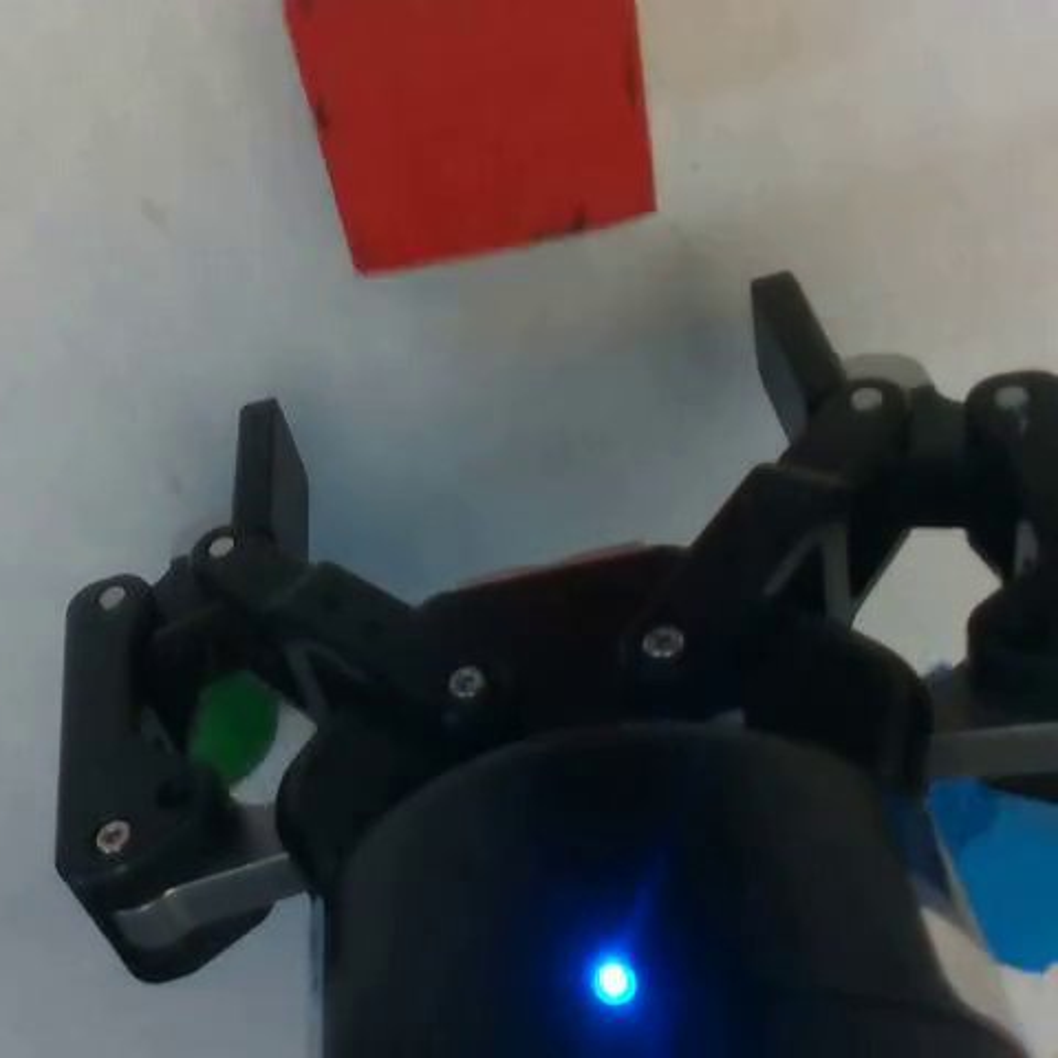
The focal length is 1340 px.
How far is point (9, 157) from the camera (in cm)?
26.3
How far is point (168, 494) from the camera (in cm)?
31.4
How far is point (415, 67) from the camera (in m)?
0.197
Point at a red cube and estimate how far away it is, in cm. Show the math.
Position in the image: (474, 122)
Opposite edges: (318, 138), (647, 102)
Size in pixels = sqrt((647 - 318)**2 + (138 - 102)**2) = 331 px
Actual size ~ 4.9 cm
Depth = focal length * actual size / size in pixels = 1340 * 4.9 / 331 = 19.8 cm
